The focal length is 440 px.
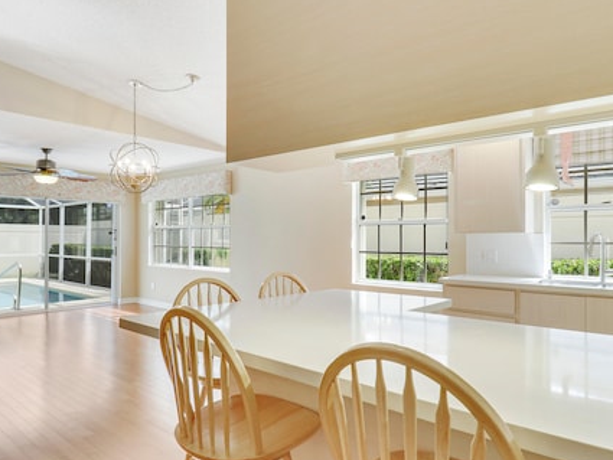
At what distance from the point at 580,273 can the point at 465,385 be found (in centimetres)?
360

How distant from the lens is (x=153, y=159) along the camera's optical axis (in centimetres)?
639

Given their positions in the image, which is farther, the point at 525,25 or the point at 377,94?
the point at 377,94

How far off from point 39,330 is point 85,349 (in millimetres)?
1431

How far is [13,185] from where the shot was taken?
6.74 metres

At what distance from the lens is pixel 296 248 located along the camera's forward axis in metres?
5.47

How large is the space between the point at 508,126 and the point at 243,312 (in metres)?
1.34

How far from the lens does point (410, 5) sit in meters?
1.37

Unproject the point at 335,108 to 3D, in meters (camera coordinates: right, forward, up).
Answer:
(0.10, 1.57, 0.42)

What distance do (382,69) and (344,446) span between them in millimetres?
1113

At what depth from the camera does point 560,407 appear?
903 mm

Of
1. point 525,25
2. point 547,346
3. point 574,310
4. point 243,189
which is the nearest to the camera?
point 525,25

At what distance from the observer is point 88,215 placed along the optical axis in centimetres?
796

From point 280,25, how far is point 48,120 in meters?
3.78

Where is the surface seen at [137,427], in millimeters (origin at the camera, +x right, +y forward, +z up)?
(-1111, 2857, -1303)

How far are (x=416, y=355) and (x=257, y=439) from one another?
674 millimetres

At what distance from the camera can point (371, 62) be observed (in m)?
1.46

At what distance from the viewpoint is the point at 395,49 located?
141cm

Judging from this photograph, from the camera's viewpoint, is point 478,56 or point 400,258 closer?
point 478,56

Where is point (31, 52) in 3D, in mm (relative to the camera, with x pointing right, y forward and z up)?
(-2438, 3938, 1565)

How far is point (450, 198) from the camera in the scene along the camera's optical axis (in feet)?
13.6

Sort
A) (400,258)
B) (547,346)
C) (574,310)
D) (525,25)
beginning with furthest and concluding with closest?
(400,258)
(574,310)
(547,346)
(525,25)

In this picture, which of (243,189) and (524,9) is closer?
(524,9)
